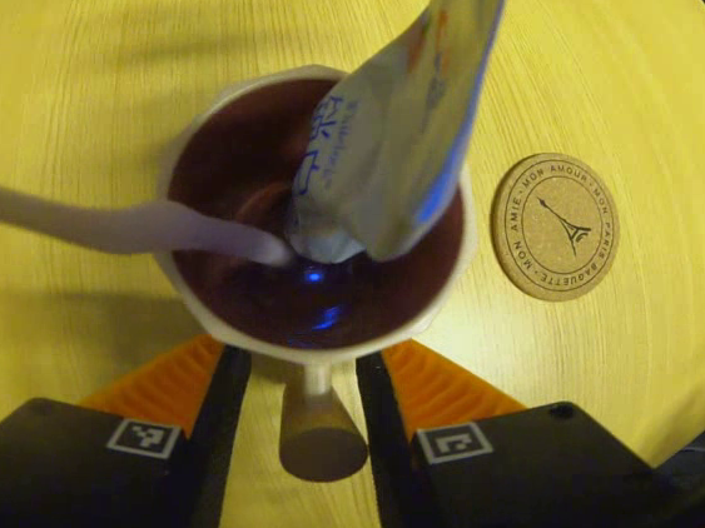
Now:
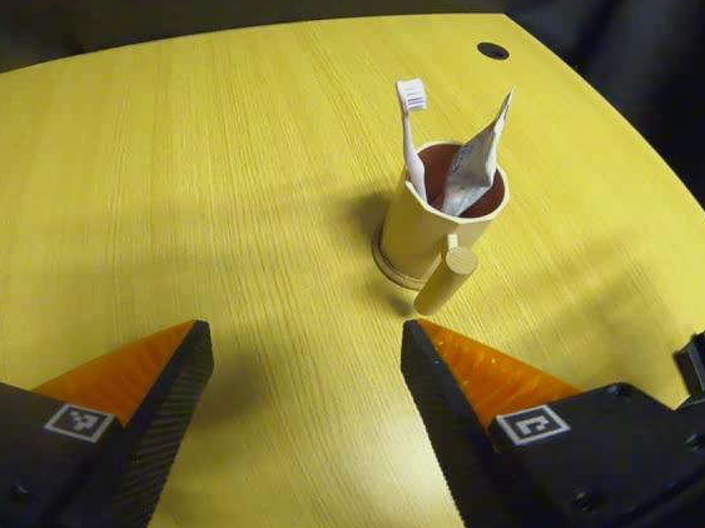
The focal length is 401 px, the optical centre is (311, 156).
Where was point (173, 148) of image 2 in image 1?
[162, 24]
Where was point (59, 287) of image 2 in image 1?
out of view
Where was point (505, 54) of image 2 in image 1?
out of view
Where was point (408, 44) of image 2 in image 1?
out of view
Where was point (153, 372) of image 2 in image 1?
on the gripper
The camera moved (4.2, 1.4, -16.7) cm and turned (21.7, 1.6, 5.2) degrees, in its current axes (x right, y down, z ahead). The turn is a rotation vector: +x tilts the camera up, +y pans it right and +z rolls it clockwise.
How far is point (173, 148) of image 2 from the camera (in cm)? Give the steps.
In image 1: (162, 24)
Lens distortion: too large to triangulate
Depth by eye ≈ 41.2 cm
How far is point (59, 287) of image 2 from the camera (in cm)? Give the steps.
In image 1: out of view, so can't triangulate
Depth by eye ≈ 28.6 cm
